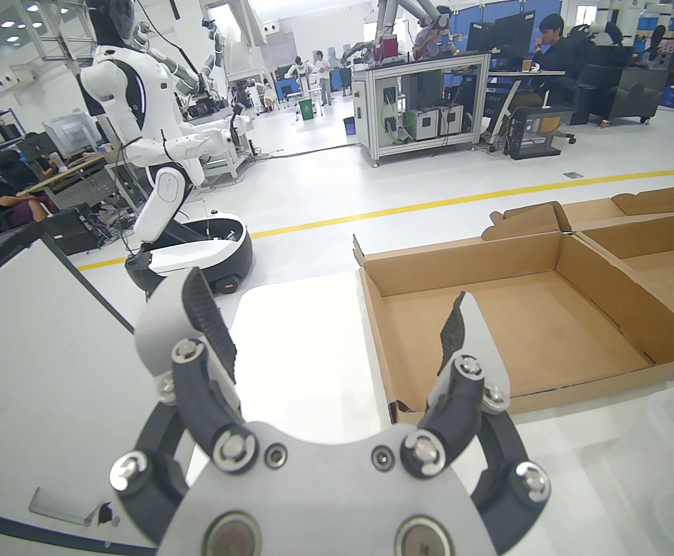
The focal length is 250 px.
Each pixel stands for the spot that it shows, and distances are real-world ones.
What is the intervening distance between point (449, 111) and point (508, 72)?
598 millimetres

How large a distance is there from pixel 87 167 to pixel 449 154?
14.330 ft

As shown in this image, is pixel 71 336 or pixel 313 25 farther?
pixel 313 25

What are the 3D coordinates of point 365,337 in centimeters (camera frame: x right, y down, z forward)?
(5.6, 8.3, 37.9)

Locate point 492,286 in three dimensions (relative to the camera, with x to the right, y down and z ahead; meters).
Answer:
(0.259, 0.007, 0.392)

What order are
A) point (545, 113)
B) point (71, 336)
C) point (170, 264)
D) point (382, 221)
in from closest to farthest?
point (71, 336)
point (170, 264)
point (382, 221)
point (545, 113)

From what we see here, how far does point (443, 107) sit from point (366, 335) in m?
3.197

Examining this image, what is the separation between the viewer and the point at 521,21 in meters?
1.946

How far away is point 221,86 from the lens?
3856mm

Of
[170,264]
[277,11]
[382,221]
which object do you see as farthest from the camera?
[277,11]

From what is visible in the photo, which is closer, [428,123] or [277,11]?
[428,123]

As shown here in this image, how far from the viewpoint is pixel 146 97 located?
3.357 ft

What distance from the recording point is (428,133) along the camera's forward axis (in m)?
2.728

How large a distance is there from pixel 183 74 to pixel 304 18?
14.915 ft

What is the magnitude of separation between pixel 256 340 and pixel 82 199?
3.739 meters

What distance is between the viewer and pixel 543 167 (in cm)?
219.4

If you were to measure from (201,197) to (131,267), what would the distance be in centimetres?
206.6

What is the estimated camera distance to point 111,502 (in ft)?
1.314

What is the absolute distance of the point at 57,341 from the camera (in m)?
0.376

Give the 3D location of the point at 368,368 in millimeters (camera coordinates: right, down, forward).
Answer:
(55, 117, 340)

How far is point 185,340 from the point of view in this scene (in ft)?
0.268

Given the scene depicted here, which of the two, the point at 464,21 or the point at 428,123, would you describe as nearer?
the point at 428,123

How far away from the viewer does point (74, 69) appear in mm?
2721
